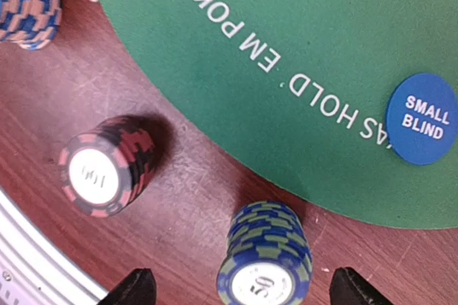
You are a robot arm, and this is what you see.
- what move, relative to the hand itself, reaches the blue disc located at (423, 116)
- 9.5 centimetres right / 4.2 centimetres up / 6.1 centimetres forward
